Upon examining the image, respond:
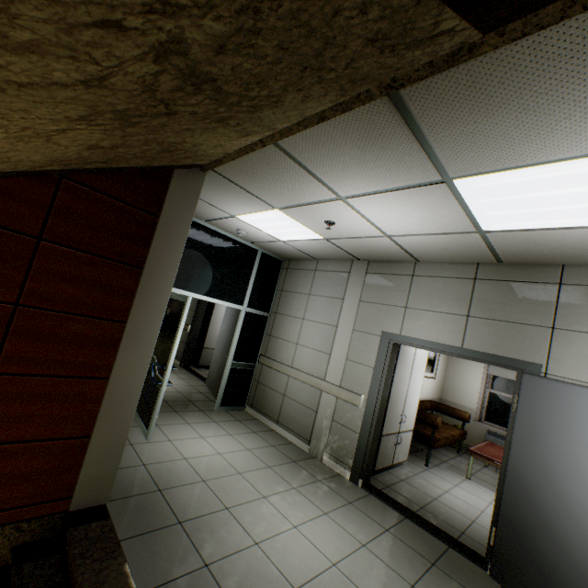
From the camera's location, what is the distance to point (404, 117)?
1.75m

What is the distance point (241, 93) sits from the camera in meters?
1.28

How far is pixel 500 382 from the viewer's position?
24.6ft

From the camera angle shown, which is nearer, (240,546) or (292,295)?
(240,546)

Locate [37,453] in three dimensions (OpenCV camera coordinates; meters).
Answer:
(-1.99, 1.24, 2.28)

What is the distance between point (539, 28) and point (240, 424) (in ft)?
18.5

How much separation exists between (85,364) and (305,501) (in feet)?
9.18

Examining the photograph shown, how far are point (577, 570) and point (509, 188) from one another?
317 centimetres

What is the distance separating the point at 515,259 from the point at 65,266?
4440 mm

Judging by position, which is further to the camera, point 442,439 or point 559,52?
point 442,439

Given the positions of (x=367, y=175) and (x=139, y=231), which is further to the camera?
(x=139, y=231)

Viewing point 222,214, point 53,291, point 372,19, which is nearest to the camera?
point 372,19

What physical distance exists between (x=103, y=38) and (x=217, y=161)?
1.95 meters

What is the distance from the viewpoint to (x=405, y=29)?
39.0 inches

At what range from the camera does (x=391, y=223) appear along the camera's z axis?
324 centimetres

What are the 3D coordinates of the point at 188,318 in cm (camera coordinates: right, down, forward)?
(-318, 73, 888)

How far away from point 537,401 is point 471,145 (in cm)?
266

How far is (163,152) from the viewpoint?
2.05 metres

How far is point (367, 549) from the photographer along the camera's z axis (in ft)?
9.46

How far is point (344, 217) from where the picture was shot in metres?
3.38

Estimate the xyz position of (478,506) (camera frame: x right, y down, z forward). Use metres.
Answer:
(2.76, 3.19, 4.41)

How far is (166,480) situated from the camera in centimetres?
318

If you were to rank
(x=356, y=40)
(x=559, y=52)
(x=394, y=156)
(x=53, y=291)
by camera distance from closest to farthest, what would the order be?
(x=356, y=40) < (x=559, y=52) < (x=394, y=156) < (x=53, y=291)
